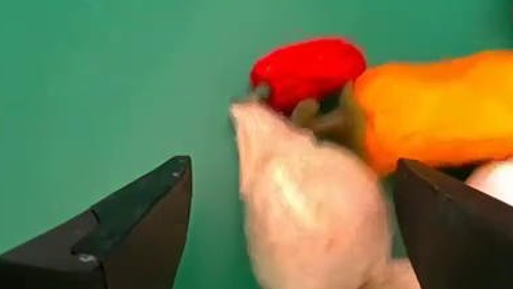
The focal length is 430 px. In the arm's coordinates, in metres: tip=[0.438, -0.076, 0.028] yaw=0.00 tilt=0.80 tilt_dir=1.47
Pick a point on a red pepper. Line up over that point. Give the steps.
Red pepper: at (308, 68)
Going straight down, the gripper lands at: (281, 183)
Error right in the image ≈ 0.011 m
Error up in the image ≈ 0.039 m
Image right, in the arm's axes = (cos(yaw), sin(yaw)) = (cos(0.00), sin(0.00)) = (1.000, 0.000)
Image up, in the arm's axes = (-sin(yaw), cos(yaw)) = (0.000, 1.000)
Move = error right * image right + error up * image up = 0.011 * (1.000, 0.000) + 0.039 * (0.000, 1.000) = (0.011, 0.039) m
New position = tip + move = (0.438, -0.076) + (0.011, 0.039) = (0.449, -0.037) m
Length of the move = sqrt(0.011^2 + 0.039^2) = 0.041 m
Lined up to begin with (within 0.02 m)? 0.041 >= 0.02, so no
